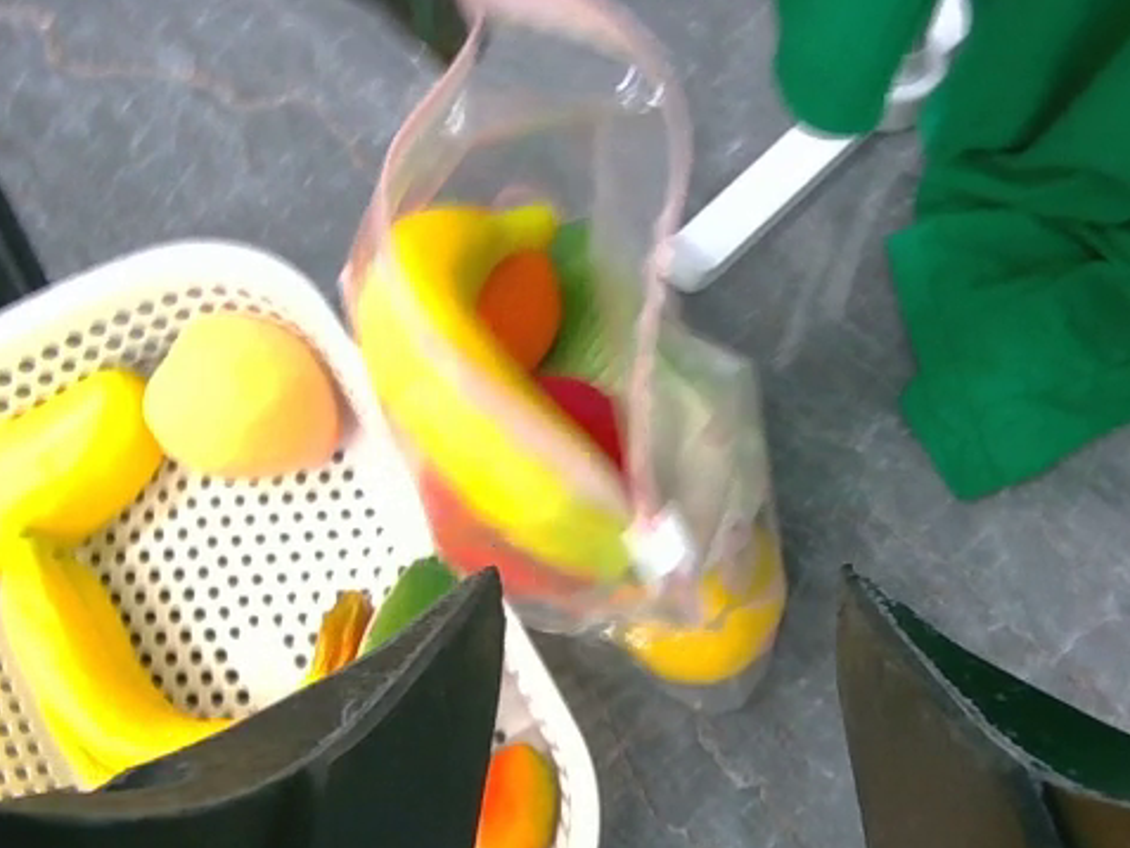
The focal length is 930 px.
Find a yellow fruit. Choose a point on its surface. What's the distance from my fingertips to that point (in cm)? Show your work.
Where the fingertips would meet: at (668, 603), depth ≈ 14.9 cm
Yellow fruit: at (55, 470), depth ≈ 42.3 cm
Ahead = object depth − fingertip depth = 42.3 − 14.9 = 27.4 cm
Right of the fingertips ≈ -28.6 cm
Down from the fingertips ≈ -2.2 cm
Total distance = √(ahead² + right² + down²) = √(27.4² + (-28.6)² + (-2.2)²) = 39.7 cm
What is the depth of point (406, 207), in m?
0.279
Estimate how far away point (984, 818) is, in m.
0.079
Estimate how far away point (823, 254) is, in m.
0.522
